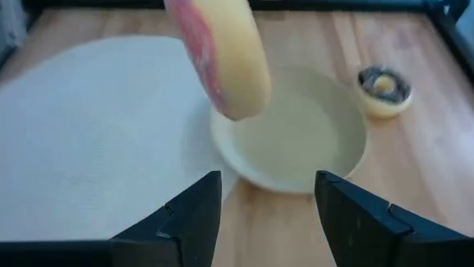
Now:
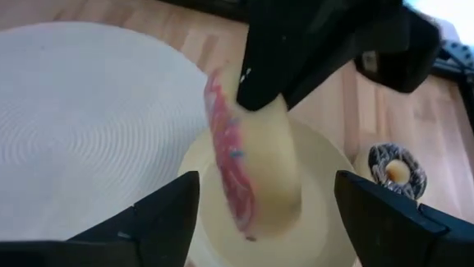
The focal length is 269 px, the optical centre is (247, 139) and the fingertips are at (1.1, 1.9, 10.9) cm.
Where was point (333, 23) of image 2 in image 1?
out of view
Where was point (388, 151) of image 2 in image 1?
[374, 70]
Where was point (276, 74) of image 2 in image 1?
out of view
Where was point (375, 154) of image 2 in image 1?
[362, 75]
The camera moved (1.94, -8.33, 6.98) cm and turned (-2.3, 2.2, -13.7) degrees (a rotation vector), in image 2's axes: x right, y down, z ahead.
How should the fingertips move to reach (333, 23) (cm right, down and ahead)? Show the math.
In image 1: out of view, so can't triangulate
Depth by eye: about 9.9 cm
Right of the camera = (x - centre x) * depth / focal length = (333 - 247) * 9.9 / 269 = 3.2 cm
Down from the camera = (y - centre y) * depth / focal length = (23 - 139) * 9.9 / 269 = -4.3 cm
From the fingertips = (right, down, depth) - fingertips = (3.2, -4.3, 9.9) - (1.1, 1.9, 10.9) = (2.1, -6.2, -1.0) cm
Between the fingers? no
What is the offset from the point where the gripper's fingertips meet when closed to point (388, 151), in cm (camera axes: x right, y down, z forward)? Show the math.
In image 1: (374, 70)
Lens distortion: small
With the camera's turn undone = (374, 70) rotated by (2.3, -2.2, 13.7) degrees = (376, 91)
Disparity in y = 91 - 151 = -60 px
Pixels from centre = 91 - 139 = -48 px
Depth = (focal length * move down - pixels from centre * move ahead) / disparity = (269 * (-8.33) - (-48) * 6.98) / (-60) = (-2240.77 - (-335.04)) / (-60) = -1905.73 / (-60) = 31.8 cm
Right of the camera: about 16.9 cm
Down from the camera: about 1.5 cm
From the fingertips = (right, down, depth) - fingertips = (16.9, 1.5, 31.8) - (1.1, 1.9, 10.9) = (15.8, -0.4, 20.9) cm
Between the fingers? no
